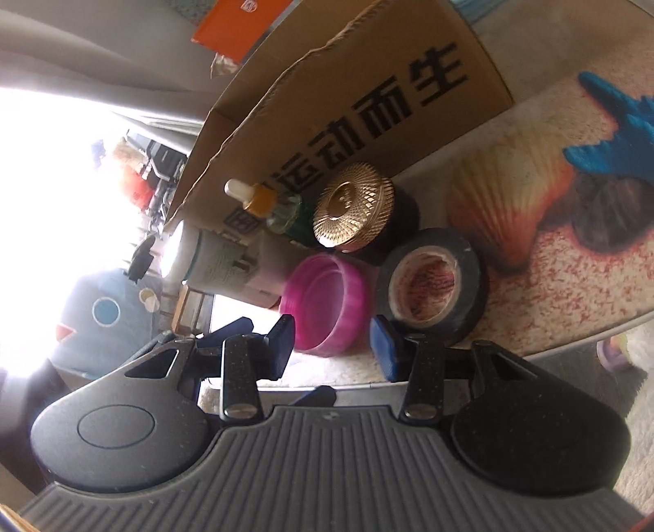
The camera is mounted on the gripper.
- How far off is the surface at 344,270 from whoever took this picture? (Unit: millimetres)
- 198 mm
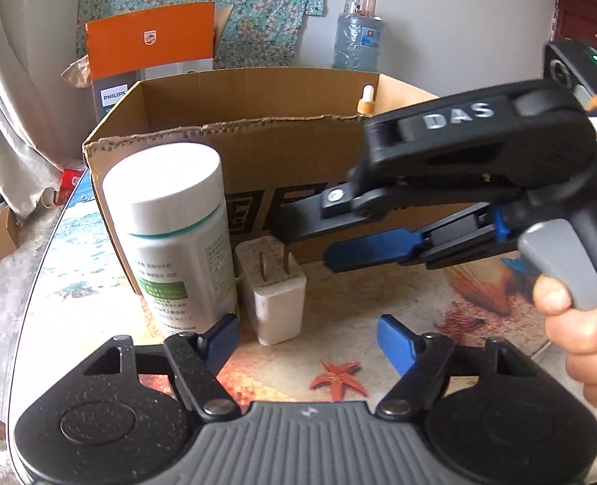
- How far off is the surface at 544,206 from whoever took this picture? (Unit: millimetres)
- 92 mm
